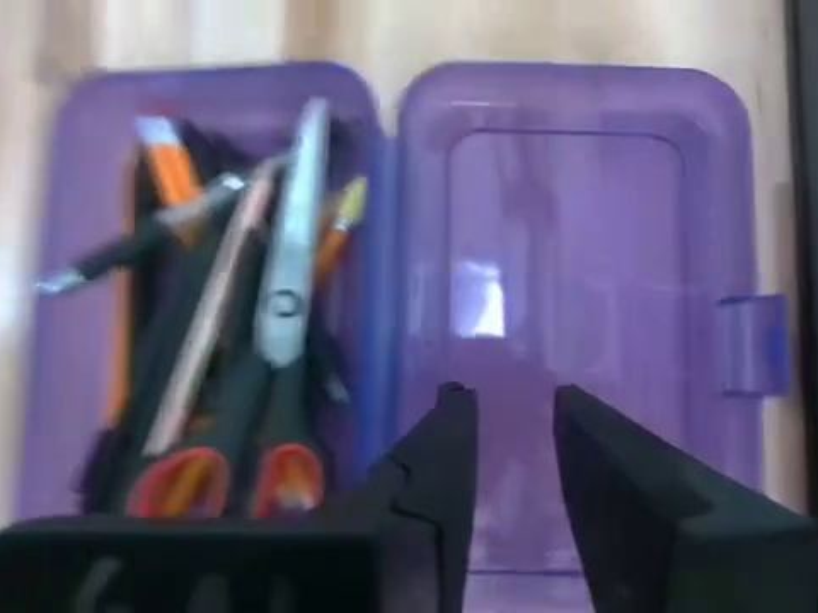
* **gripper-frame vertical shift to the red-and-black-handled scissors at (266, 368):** down by 1.7in
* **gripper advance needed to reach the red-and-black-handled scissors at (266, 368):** 4.0in
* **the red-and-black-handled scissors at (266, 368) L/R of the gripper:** left
